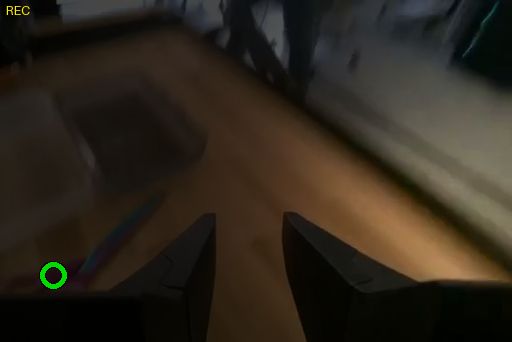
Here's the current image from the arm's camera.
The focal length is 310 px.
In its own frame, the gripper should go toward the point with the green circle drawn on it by 0.156 metres left and 0.123 metres down.
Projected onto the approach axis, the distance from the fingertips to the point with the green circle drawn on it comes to 0.122 metres.
